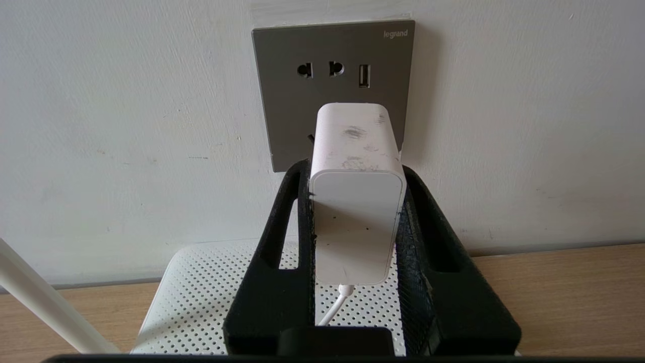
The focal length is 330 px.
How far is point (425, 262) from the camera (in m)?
0.081
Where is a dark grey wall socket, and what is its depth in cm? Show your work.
Position in the image: (328, 63)
Opposite edges: (262, 100), (407, 91)
Size in pixels = √((407 - 262)² + (100 - 91)²) = 145 px
Actual size ≈ 8.1 cm
Distance = focal length × actual size / size in pixels = 330 × 8.1 / 145 = 18.4 cm
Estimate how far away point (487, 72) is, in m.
0.191
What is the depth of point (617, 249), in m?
0.300
